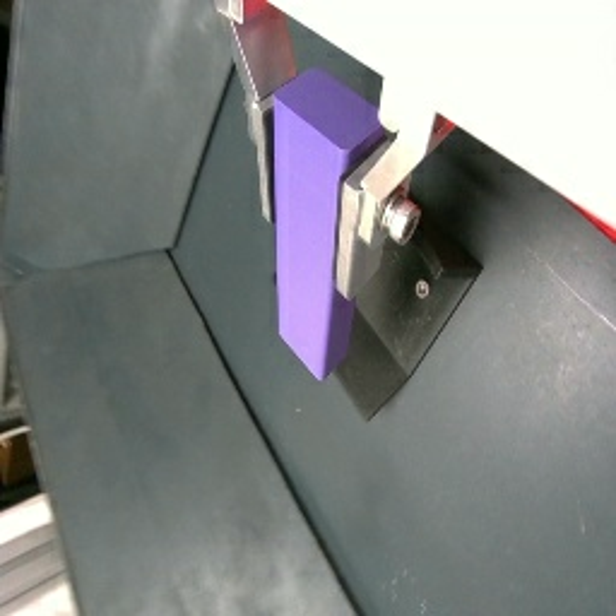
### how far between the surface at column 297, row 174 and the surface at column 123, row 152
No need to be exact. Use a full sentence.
Between the surface at column 297, row 174 and the surface at column 123, row 152, the distance is 376 mm.

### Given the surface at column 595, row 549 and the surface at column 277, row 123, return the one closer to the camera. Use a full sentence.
Checking the surface at column 595, row 549 against the surface at column 277, row 123, the one with less depth is the surface at column 277, row 123.

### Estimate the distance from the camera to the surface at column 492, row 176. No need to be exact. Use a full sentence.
From where the picture was taken, the surface at column 492, row 176 is about 240 mm away.

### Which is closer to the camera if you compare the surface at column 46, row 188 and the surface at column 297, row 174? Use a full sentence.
Between the surface at column 46, row 188 and the surface at column 297, row 174, the one that comes first in depth is the surface at column 297, row 174.

